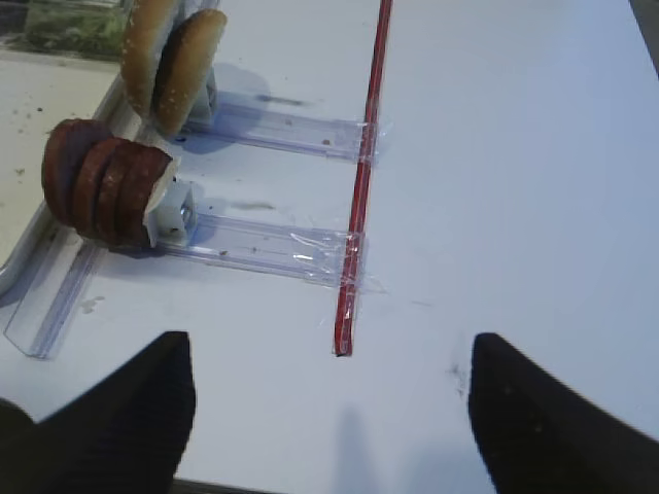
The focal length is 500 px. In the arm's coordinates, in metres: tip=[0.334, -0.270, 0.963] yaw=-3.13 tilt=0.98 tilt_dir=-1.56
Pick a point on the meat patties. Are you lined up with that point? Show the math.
Meat patties: pixel (94, 197)
Going straight down, the gripper lands at: (327, 481)
Gap right in the picture ≈ -0.129 m
Gap up in the picture ≈ 0.134 m
Picture right, in the arm's axes = (cos(yaw), sin(yaw)) = (cos(-3.13), sin(-3.13)) = (-1.000, -0.012)
Picture up, in the arm's axes = (-sin(yaw), cos(yaw)) = (0.012, -1.000)
Move = gap right · picture right + gap up · picture up = -0.129 · (-1.000, -0.012) + 0.134 · (0.012, -1.000) = (0.131, -0.132) m
Goal = tip + move = (0.334, -0.270) + (0.131, -0.132) = (0.465, -0.402) m
Length of the move = √(0.131² + (-0.132)²) = 0.186 m
Lined up (within 0.02 m)? 0.186 ≥ 0.02, so no
